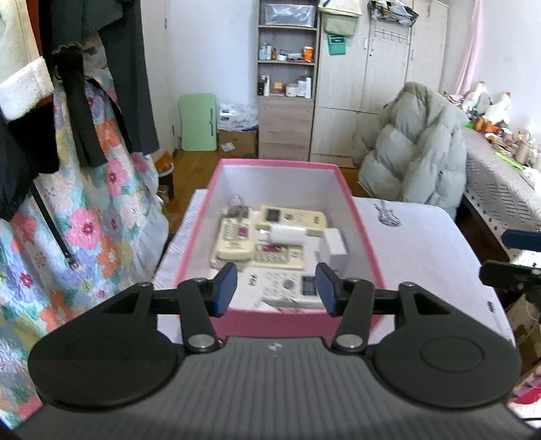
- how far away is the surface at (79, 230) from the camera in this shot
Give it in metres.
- 0.67 metres.
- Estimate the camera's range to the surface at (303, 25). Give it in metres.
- 1.59 metres.
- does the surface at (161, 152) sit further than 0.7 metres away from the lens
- yes
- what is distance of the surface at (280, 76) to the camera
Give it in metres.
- Roughly 2.02 metres.
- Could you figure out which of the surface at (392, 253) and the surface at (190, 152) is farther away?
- I'd go with the surface at (190, 152).
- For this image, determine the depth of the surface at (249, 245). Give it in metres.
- 0.37 metres.
